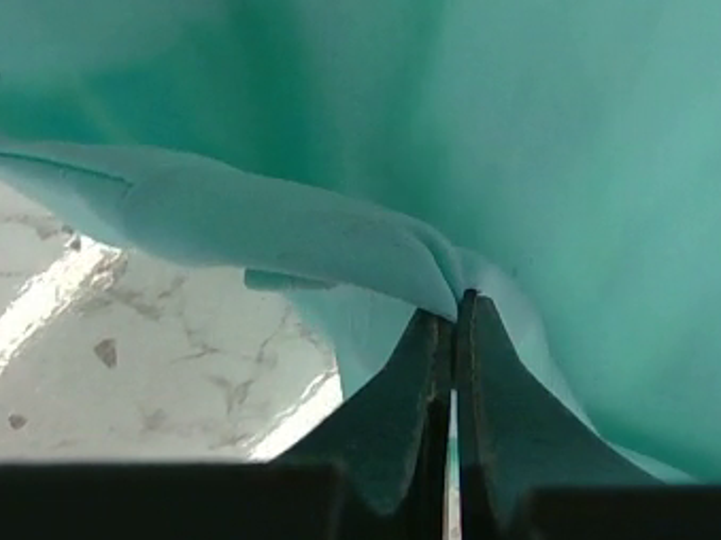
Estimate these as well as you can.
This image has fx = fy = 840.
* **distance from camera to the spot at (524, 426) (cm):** 9
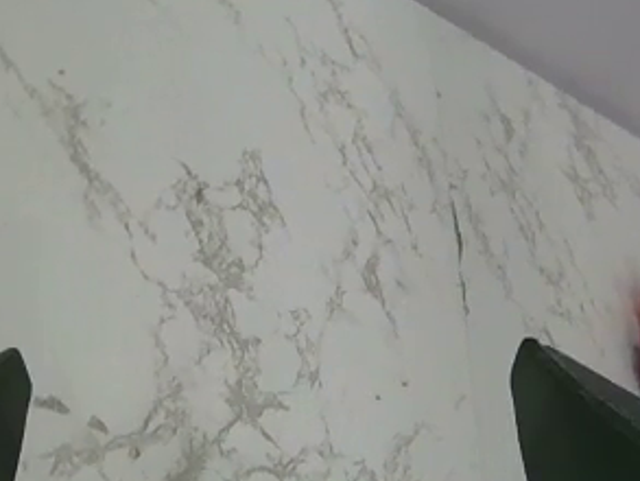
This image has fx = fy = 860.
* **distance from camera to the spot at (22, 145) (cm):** 38
